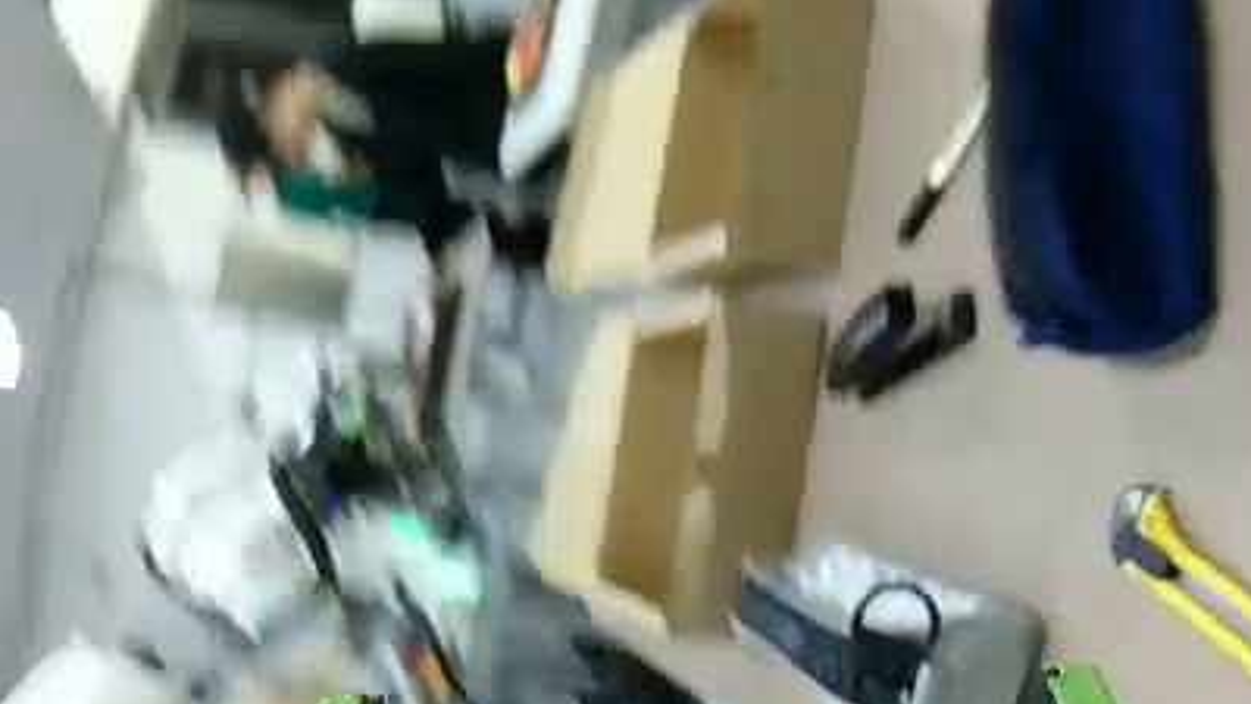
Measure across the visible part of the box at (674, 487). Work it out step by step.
Physical span: about 24.2 cm
Endpoints: (640, 627), (722, 299)
Apparent span = sqrt((722 - 640)^2 + (627 - 299)^2) = 338 px
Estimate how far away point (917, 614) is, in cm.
53.0
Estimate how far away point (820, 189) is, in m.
0.79
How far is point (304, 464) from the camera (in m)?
1.07
